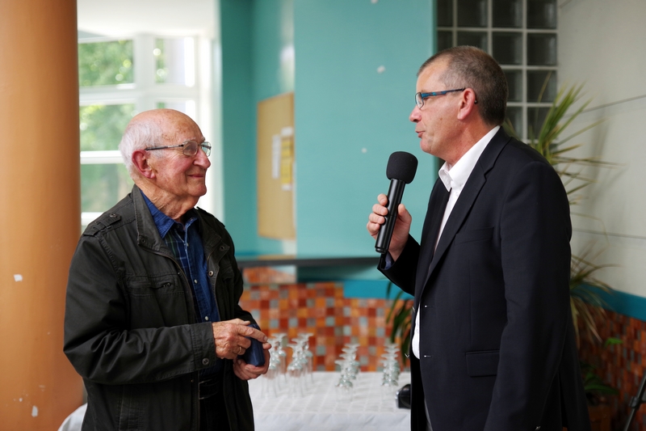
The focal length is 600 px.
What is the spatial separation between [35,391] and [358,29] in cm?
290

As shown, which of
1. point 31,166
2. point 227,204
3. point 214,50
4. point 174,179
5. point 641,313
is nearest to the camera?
point 174,179

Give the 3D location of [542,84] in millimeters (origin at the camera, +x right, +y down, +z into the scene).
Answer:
(1526, -911, 4176)

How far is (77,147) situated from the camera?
2373 millimetres

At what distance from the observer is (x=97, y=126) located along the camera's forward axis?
7859mm

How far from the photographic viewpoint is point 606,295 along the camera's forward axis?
135 inches

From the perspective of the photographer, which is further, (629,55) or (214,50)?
(214,50)

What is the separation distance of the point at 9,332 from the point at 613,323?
3003 mm

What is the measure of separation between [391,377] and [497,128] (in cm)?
107

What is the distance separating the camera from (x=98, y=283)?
4.84 feet

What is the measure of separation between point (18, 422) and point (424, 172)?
2.61 m

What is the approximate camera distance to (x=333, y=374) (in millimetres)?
2529

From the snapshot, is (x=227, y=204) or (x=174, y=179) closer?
(x=174, y=179)

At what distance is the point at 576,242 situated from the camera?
3.83 metres

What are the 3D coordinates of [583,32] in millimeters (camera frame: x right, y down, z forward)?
(1628, -1141, 3750)

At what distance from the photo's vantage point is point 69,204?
91.2 inches

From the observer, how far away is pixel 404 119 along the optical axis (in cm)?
392

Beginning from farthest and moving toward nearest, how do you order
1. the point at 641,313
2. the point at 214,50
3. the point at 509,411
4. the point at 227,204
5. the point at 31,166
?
the point at 214,50 > the point at 227,204 > the point at 641,313 > the point at 31,166 > the point at 509,411

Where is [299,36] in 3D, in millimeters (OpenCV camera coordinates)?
(-163, -1224, 4113)

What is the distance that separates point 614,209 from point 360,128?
5.30 ft

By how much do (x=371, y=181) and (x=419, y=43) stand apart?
942 mm

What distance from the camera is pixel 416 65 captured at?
388 centimetres
